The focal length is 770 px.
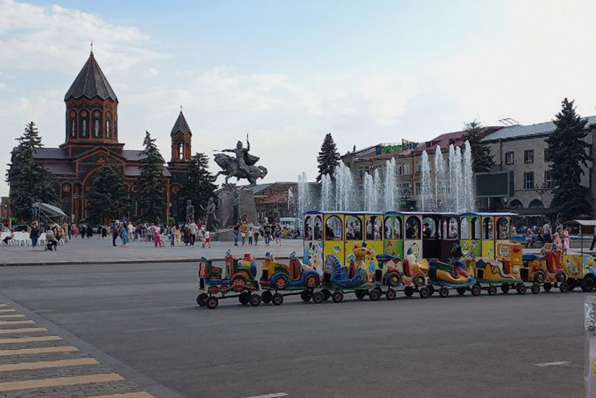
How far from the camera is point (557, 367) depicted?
34.1 feet

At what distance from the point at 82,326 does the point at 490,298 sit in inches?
425

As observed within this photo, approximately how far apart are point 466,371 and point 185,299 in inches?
406

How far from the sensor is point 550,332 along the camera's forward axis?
13.7 meters

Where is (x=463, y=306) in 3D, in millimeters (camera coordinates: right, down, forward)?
(3860, 2508, 18063)

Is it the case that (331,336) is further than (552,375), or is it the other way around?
(331,336)

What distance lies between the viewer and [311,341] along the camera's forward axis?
12615mm

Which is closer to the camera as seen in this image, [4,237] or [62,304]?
[62,304]

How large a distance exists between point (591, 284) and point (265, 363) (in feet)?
47.4

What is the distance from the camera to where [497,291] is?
2255 centimetres

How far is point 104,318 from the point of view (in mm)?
15291

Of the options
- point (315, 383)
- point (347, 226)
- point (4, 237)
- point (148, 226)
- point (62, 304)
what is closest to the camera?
point (315, 383)

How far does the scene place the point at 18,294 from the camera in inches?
792

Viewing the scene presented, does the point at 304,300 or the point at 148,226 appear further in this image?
the point at 148,226

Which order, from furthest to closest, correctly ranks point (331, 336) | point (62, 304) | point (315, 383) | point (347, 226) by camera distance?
point (347, 226) → point (62, 304) → point (331, 336) → point (315, 383)

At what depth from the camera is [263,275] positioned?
18.5 m

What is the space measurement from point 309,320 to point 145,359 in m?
5.07

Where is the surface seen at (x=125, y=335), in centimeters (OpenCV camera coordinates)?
(-293, 231, 1317)

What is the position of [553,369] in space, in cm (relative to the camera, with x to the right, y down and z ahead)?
(338, 226, 1025)

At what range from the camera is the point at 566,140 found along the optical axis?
73435mm

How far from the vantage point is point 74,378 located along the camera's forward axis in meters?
9.56

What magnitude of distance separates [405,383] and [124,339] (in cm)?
528

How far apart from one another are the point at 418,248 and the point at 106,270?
1298cm
